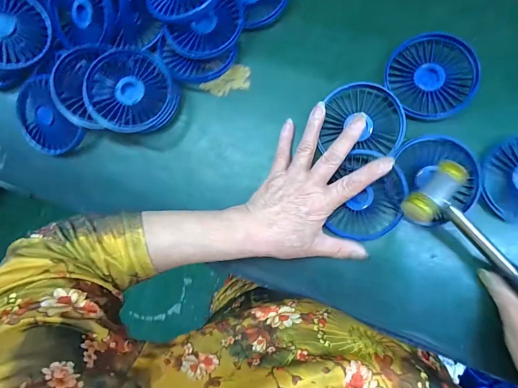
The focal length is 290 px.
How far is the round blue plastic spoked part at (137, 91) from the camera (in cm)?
31.7
